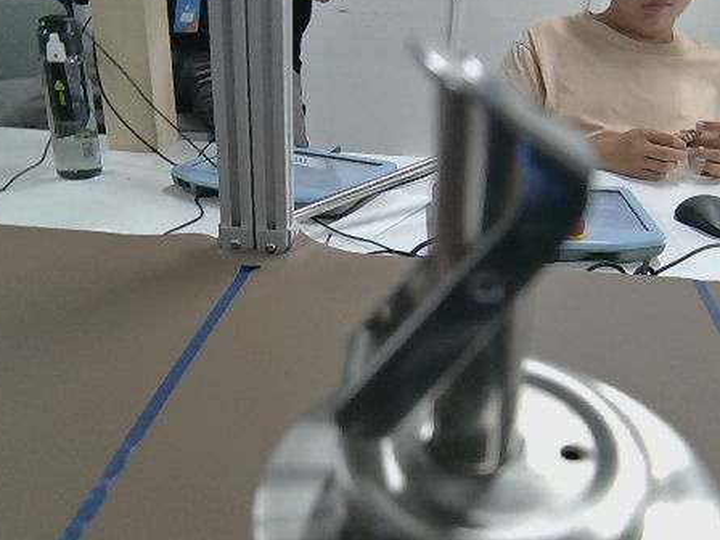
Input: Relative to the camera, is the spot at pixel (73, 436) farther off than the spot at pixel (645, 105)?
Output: no
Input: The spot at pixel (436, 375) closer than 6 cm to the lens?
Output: no
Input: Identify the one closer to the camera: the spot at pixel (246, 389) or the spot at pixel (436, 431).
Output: the spot at pixel (436, 431)
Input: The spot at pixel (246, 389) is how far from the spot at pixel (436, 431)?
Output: 36.2 cm
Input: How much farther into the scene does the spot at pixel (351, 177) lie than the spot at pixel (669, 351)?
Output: 59.3 cm
